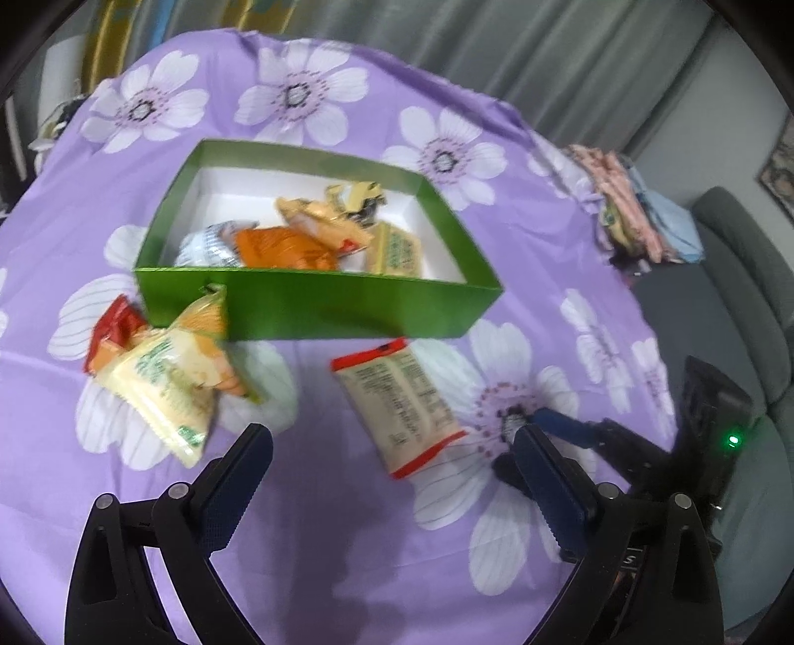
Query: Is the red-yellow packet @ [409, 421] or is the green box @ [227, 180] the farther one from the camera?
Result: The green box
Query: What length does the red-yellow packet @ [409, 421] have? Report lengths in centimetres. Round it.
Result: 9 centimetres
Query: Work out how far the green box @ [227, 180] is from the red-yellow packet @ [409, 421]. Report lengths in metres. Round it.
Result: 0.30 metres
